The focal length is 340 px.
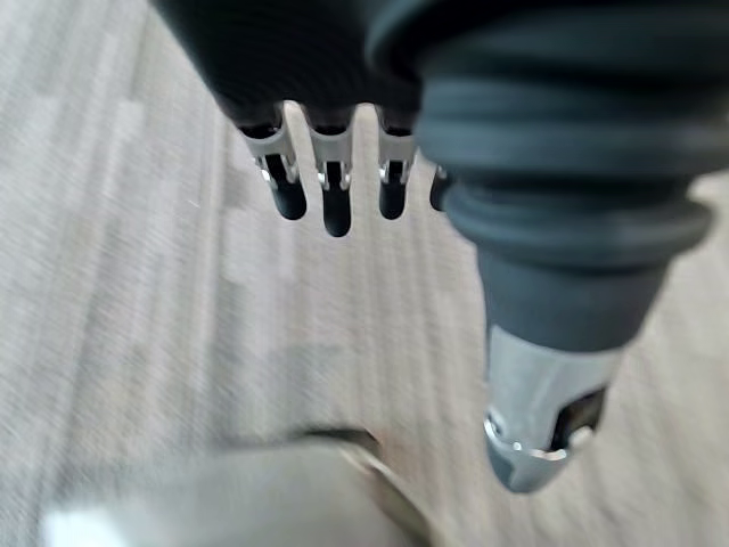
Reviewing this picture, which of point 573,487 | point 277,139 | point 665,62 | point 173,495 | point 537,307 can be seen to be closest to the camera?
point 665,62

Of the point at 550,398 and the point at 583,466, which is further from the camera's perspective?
the point at 583,466

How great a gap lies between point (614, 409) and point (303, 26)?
25.65 inches

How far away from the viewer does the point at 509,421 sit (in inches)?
3.16

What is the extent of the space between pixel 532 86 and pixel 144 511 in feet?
1.448

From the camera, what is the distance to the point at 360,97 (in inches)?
3.18

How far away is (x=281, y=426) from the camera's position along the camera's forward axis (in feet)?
1.305

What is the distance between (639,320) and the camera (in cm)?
6.2

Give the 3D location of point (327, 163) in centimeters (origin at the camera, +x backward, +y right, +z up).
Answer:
(-14.7, -2.0, 5.1)

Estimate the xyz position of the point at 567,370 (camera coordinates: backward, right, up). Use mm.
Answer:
(-67, 38, -17)

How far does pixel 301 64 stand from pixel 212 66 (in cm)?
2.1

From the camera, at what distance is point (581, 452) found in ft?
1.646

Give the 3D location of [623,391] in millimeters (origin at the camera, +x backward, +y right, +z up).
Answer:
(-545, 396, -170)

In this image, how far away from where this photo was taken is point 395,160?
156 mm

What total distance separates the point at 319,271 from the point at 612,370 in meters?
0.426

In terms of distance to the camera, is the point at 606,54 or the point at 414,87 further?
the point at 414,87

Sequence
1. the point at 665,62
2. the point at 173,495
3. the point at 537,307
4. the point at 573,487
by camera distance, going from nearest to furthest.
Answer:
the point at 665,62 → the point at 537,307 → the point at 173,495 → the point at 573,487

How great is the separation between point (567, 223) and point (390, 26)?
0.138 ft

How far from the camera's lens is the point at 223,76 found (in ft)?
0.261

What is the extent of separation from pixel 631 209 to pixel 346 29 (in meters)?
0.057

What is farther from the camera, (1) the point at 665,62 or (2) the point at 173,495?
(2) the point at 173,495

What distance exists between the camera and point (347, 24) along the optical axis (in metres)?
0.062

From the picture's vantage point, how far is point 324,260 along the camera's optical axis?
1.588ft
